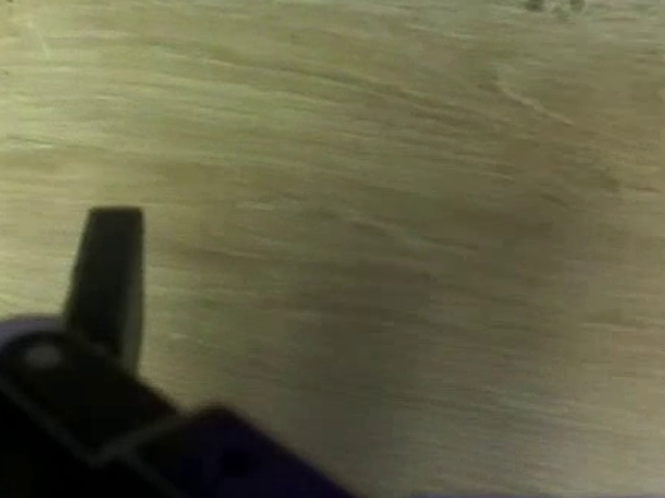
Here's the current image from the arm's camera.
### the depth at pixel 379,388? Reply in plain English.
Measured from the camera, pixel 379,388 is 39.3 centimeters away.

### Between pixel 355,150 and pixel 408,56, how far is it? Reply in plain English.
Pixel 408,56 and pixel 355,150 are 3.5 centimeters apart.

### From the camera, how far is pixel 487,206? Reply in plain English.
The z-distance from the camera to pixel 487,206 is 36.4 centimeters.

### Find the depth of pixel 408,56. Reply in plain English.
The distance from the camera to pixel 408,56 is 35.0 centimeters.

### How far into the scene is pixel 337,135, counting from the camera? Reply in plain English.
The camera is separated from pixel 337,135 by 36.2 centimeters.

